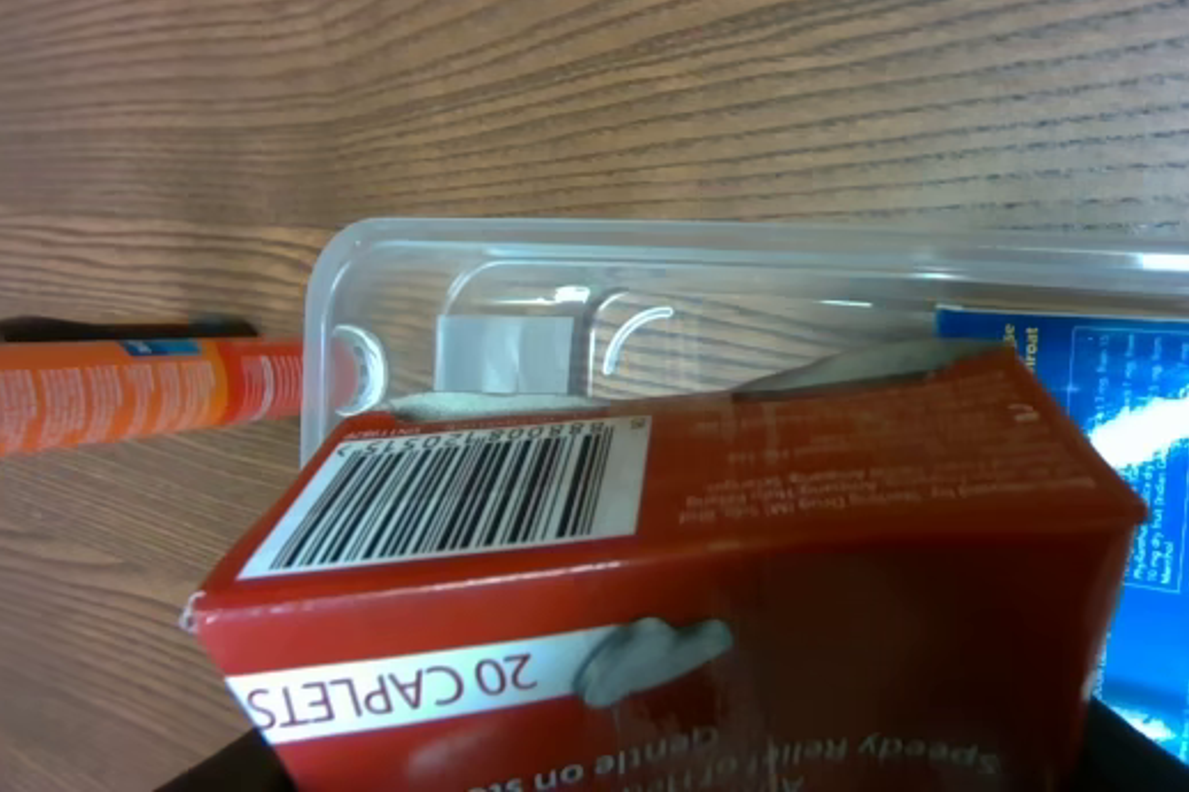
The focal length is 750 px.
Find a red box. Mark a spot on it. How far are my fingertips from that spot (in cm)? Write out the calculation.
Where the fingertips would meet: at (694, 649), depth ~ 9.5 cm
Red box: at (731, 588), depth ~ 5.4 cm
Forward = object depth - fingertip depth = 5.4 - 9.5 = -4.1 cm
Right of the fingertips ~ 0.3 cm
Down from the fingertips ~ -2.0 cm
Total distance = sqrt(forward**2 + right**2 + down**2) = sqrt((-4.1)**2 + 0.3**2 + (-2.0)**2) = 4.6 cm
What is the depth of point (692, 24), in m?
0.226
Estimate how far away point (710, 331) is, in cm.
23.0
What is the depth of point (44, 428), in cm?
18.3
